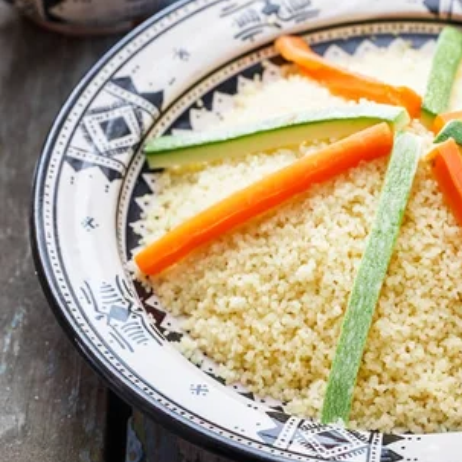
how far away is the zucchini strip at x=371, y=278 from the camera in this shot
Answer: 22.5 inches
